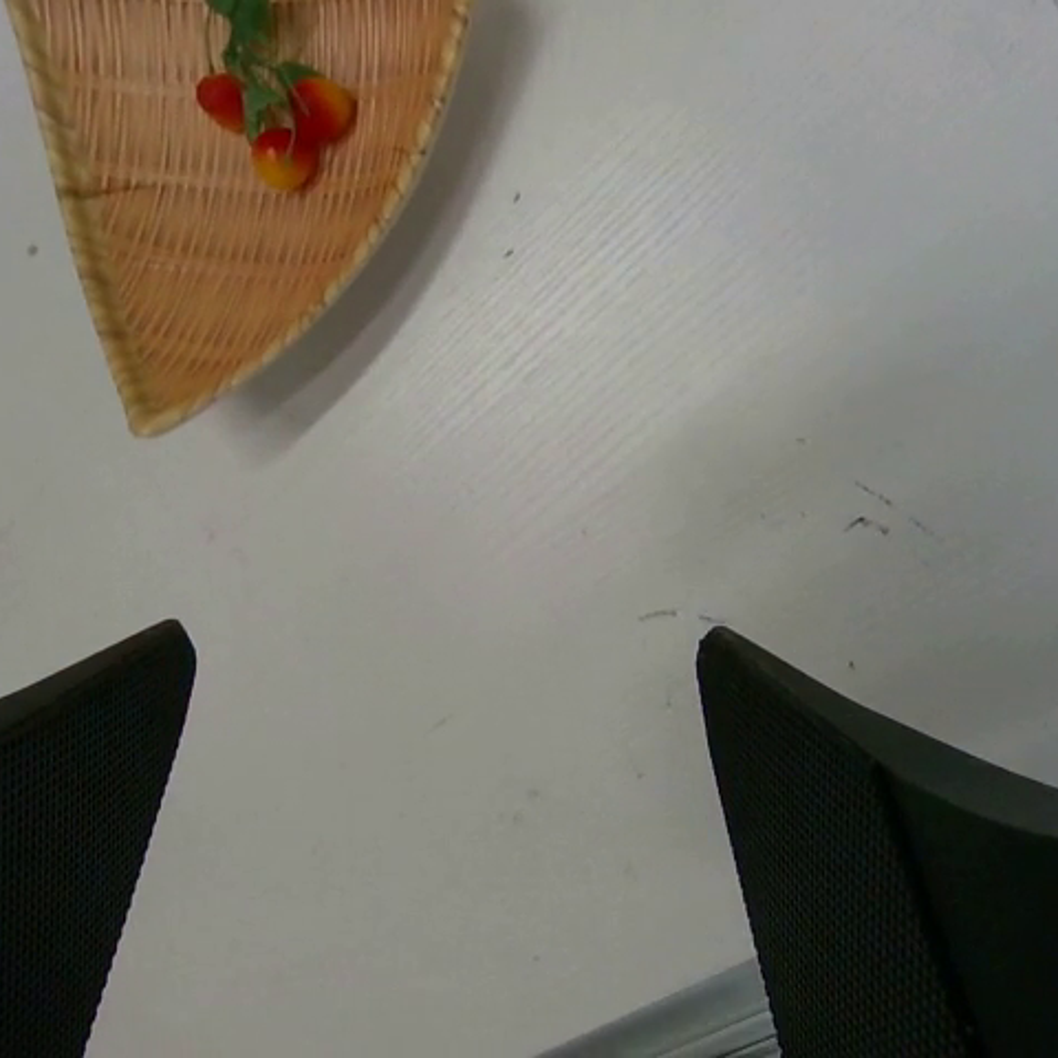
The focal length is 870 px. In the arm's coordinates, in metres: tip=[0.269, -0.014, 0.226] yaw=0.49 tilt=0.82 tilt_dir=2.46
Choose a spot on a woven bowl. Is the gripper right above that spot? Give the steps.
Woven bowl: pixel (206, 265)
Going straight down, the gripper lands at: (671, 514)
Offset right in the picture ~ -0.211 m
Offset up in the picture ~ 0.106 m
Picture right, in the arm's axes = (cos(yaw), sin(yaw)) = (cos(0.49), sin(0.49)) = (0.882, 0.471)
Picture up, in the arm's axes = (-sin(yaw), cos(yaw)) = (-0.471, 0.882)
Move = offset right * picture right + offset up * picture up = -0.211 * (0.882, 0.471) + 0.106 * (-0.471, 0.882) = (-0.236, -0.006) m
New position = tip + move = (0.269, -0.014) + (-0.236, -0.006) = (0.033, -0.020) m
Length of the move = sqrt((-0.236)**2 + (-0.006)**2) = 0.236 m
Lined up (within 0.02 m)? 0.236 >= 0.02, so no
